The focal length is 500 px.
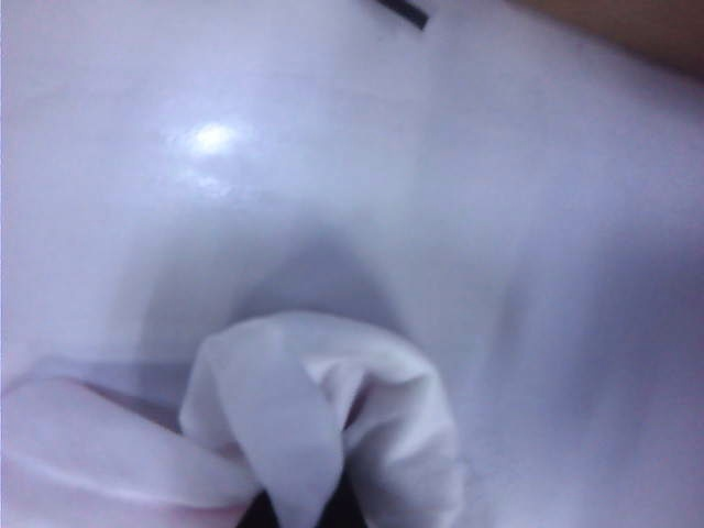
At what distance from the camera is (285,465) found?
9.0 cm

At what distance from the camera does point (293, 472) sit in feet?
0.287

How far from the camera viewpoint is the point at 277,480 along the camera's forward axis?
0.286 feet

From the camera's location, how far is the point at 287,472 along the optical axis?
0.290 ft
